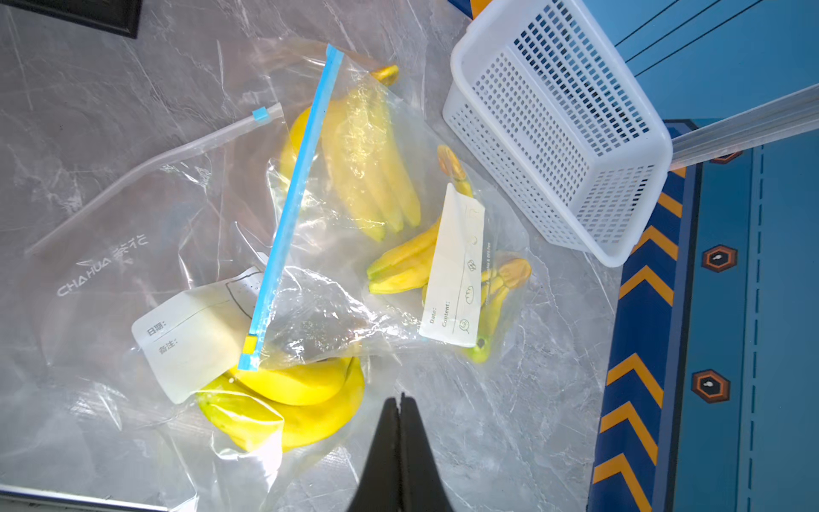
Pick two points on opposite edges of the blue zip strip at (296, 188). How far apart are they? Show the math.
Real size ≈ 26.7 cm
Edge pixels: (246, 370), (335, 48)
Size in pixels = √((335 - 246)² + (370 - 48)²) = 334 px
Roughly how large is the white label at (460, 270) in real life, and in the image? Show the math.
Real size ≈ 13.9 cm
Edge pixels: (446, 342), (474, 199)
Size in pixels = √((474 - 446)² + (342 - 199)²) = 146 px
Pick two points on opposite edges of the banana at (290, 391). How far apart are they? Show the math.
Real size ≈ 3.2 cm
Edge pixels: (289, 368), (292, 405)
Size in pixels = √((292 - 289)² + (405 - 368)²) = 37 px
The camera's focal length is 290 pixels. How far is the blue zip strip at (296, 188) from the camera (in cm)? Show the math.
Depth = focal length × real size / size in pixels = 290 × 26.7 / 334 = 23.2 cm
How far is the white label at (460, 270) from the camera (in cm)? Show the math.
Depth = focal length × real size / size in pixels = 290 × 13.9 / 146 = 27.6 cm
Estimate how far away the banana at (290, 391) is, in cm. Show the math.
Depth = focal length × real size / size in pixels = 290 × 3.2 / 37 = 25.1 cm
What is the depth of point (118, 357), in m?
0.281
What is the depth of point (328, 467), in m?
0.339
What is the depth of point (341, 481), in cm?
34.2
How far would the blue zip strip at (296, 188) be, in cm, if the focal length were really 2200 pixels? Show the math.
Depth = focal length × real size / size in pixels = 2200 × 26.7 / 334 = 175.9 cm
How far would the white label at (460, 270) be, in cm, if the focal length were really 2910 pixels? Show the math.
Depth = focal length × real size / size in pixels = 2910 × 13.9 / 146 = 277.0 cm
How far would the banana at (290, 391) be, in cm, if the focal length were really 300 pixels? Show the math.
Depth = focal length × real size / size in pixels = 300 × 3.2 / 37 = 25.9 cm
